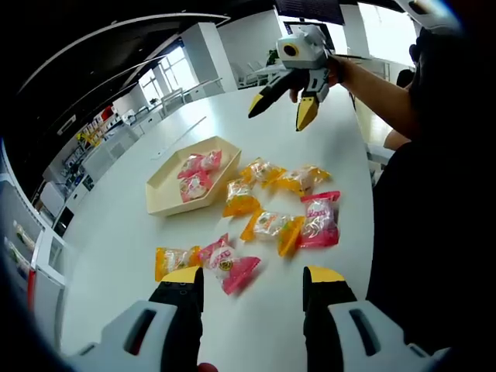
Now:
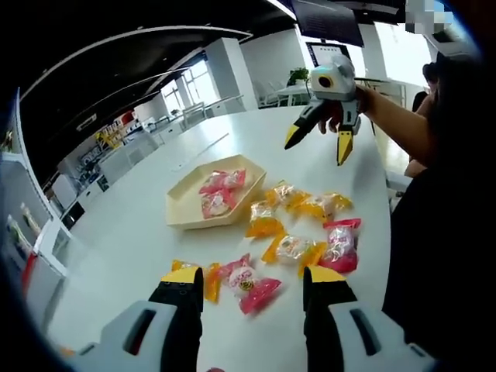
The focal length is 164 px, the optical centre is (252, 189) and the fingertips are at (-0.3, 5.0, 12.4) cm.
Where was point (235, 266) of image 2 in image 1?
[214, 247]
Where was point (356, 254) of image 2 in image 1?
[336, 228]
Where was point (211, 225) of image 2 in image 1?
[189, 208]
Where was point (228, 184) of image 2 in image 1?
[204, 166]
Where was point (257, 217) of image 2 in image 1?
[234, 196]
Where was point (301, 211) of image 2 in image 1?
[277, 187]
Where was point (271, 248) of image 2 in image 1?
[249, 226]
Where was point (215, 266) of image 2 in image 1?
[196, 249]
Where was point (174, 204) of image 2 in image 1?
[154, 192]
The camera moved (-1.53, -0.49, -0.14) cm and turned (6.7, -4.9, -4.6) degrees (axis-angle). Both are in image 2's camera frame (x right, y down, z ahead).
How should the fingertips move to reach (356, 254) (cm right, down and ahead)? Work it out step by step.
Match in image 1: (336, 228)
Lens distortion: too large to triangulate
Depth by eye: about 14.3 cm
Right of the camera: about 11.3 cm
Down from the camera: about 7.2 cm
From the fingertips = (right, down, depth) - fingertips = (11.3, 7.2, 14.3) - (-0.3, 5.0, 12.4) = (11.6, 2.2, 1.9) cm
Between the fingers? no
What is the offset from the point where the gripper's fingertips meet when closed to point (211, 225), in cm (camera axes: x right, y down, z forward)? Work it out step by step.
Match in image 1: (189, 208)
Lens distortion: small
Without the rotation = (189, 208) rotated by (-6.7, 4.9, 4.6) degrees = (202, 222)
Parallax in x = 202 - 211 = -9 px, too small to triangulate
Depth by eye: about 23.7 cm
Right of the camera: about -6.3 cm
Down from the camera: about 5.4 cm
From the fingertips = (right, down, depth) - fingertips = (-6.3, 5.4, 23.7) - (-0.3, 5.0, 12.4) = (-6.0, 0.4, 11.3) cm
Between the fingers? no
